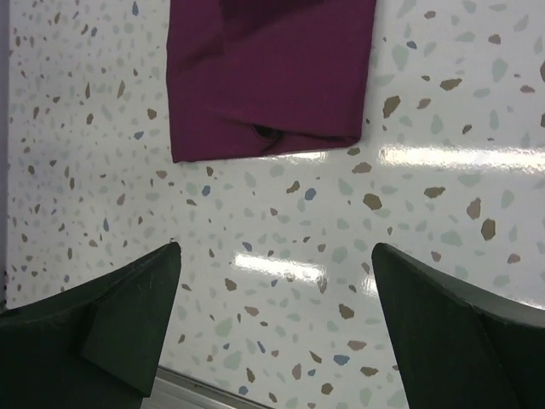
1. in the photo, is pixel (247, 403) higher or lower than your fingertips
lower
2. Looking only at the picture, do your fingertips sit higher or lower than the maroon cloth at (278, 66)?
lower
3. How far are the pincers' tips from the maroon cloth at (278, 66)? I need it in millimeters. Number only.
299
